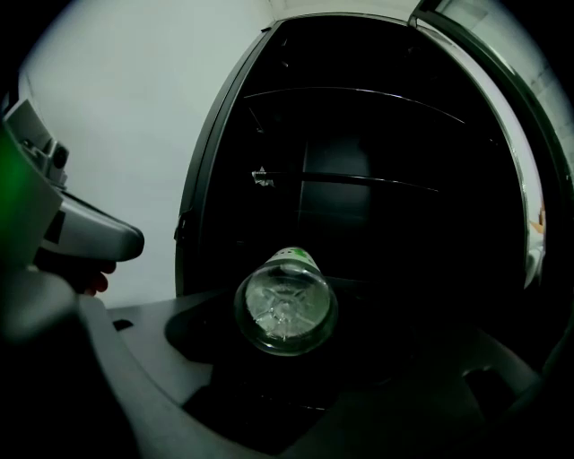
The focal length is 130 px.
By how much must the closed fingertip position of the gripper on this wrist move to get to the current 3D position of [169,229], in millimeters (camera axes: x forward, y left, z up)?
(246, 365, 39)

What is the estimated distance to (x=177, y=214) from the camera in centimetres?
37.8

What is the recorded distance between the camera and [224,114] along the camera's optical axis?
0.103 metres

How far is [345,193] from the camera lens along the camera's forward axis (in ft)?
1.200

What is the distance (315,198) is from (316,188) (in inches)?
1.19

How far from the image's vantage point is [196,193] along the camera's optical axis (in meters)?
0.099

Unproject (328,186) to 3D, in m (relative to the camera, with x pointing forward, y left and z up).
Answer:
(0.378, -0.125, 0.116)

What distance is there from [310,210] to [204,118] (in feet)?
1.787

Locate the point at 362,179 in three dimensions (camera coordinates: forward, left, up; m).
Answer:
(0.122, -0.077, 0.046)

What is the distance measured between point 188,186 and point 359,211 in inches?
15.22

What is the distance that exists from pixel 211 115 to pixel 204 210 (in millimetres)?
103

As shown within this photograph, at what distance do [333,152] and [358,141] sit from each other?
0.316ft

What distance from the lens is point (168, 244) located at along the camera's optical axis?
0.351 metres

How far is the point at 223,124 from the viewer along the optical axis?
0.101 metres

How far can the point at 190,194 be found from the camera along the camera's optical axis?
0.100m

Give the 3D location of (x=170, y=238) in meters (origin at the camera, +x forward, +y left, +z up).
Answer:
(0.359, 0.372, -0.040)

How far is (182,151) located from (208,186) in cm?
44.8

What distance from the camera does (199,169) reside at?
0.330 feet

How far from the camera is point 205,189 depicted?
9.7 centimetres
